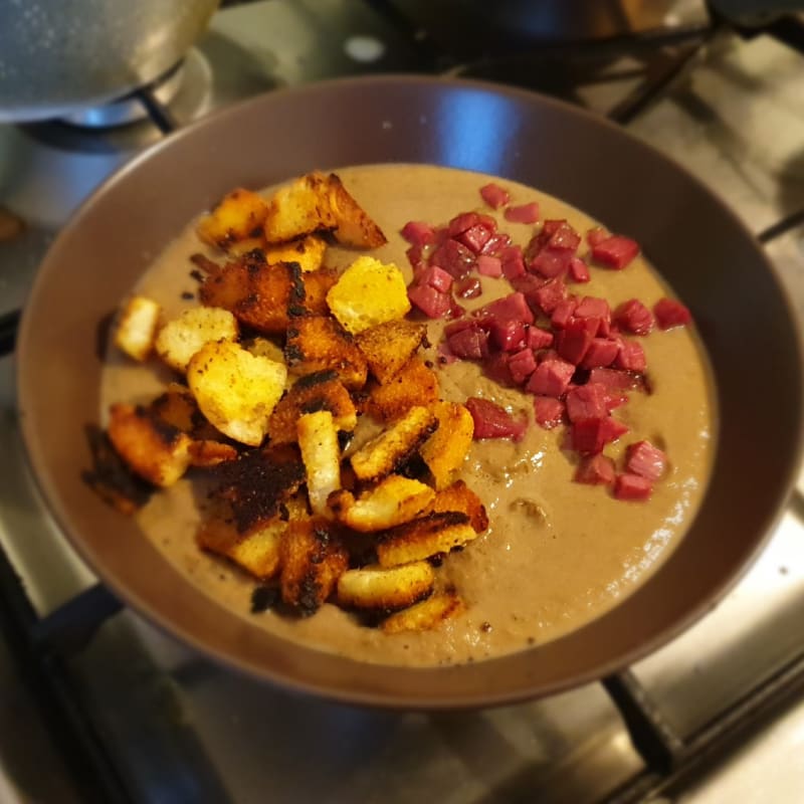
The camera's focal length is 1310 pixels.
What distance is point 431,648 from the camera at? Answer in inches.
14 inches, roughly.
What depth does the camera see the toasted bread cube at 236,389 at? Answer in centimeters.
The depth is 37 centimeters.
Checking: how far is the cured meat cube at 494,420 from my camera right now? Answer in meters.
It's 0.39 meters away.
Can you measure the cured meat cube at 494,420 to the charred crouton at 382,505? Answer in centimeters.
Around 5 centimeters, point to point.
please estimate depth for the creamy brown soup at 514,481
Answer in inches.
Around 15 inches.
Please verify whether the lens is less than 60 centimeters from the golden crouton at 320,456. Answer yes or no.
yes
